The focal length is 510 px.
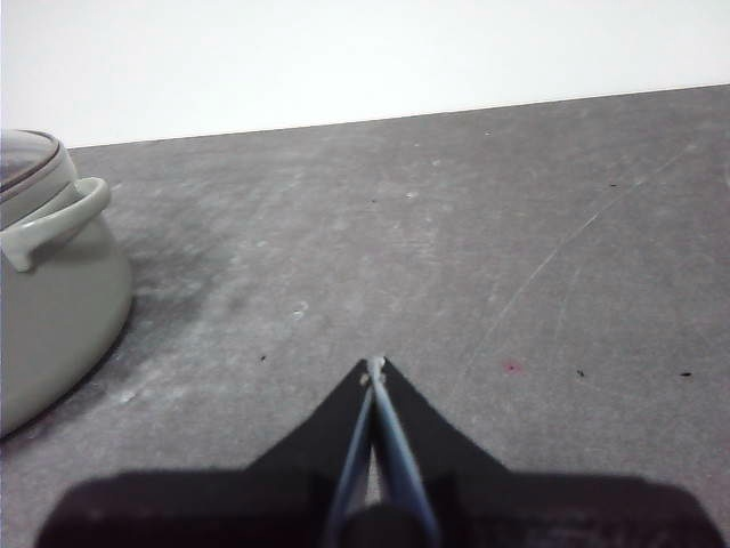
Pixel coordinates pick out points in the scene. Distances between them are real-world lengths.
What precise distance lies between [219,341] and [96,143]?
2.289ft

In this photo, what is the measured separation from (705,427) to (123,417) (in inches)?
12.43

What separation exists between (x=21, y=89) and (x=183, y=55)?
0.313 m

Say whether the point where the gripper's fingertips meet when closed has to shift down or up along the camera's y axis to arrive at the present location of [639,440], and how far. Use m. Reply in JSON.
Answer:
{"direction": "down", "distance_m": 0.053}

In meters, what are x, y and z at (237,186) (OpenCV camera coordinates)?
(-0.163, -0.103, 0.616)

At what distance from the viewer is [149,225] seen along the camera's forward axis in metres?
0.557

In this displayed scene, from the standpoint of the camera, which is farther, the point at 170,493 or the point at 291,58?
the point at 291,58

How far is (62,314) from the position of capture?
303 millimetres

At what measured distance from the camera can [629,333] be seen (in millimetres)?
304

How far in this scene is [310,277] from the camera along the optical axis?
0.414 m

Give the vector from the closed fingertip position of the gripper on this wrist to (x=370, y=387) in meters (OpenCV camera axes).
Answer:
(-0.001, -0.001, -0.023)

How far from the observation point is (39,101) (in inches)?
33.87

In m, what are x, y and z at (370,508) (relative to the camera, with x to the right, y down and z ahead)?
(-0.001, 0.041, 0.089)

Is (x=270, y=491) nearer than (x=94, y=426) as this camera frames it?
Yes

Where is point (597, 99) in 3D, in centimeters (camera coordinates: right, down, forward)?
(29.6, -22.9, 68.5)

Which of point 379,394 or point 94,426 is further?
point 94,426

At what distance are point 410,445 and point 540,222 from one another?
37.7 cm

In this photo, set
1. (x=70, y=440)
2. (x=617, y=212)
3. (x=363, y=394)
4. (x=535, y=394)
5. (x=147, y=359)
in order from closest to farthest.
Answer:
(x=363, y=394) → (x=535, y=394) → (x=70, y=440) → (x=147, y=359) → (x=617, y=212)

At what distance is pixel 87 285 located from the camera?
32.2 centimetres

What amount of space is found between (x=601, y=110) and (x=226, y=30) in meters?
0.524

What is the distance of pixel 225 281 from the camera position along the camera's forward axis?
1.415 ft

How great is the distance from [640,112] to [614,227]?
29.1 centimetres

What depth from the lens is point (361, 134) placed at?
71.5 cm

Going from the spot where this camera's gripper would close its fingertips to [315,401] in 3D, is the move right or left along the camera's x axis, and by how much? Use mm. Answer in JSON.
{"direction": "left", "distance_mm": 34}

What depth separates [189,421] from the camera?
0.301m

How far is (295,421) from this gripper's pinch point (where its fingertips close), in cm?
17.0

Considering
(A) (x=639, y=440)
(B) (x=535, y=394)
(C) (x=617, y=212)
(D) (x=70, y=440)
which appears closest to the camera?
(A) (x=639, y=440)
